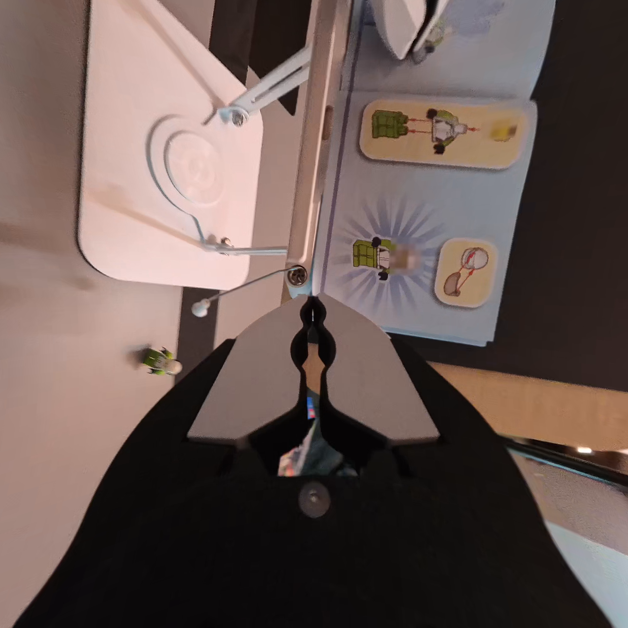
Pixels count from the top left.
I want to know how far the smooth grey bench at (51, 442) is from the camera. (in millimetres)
201 mm.
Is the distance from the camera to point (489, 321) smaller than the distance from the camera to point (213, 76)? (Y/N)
Y.
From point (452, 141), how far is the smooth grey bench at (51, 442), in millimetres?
341 mm.
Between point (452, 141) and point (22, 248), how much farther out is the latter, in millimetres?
31 mm.
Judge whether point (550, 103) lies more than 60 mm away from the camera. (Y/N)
Y.
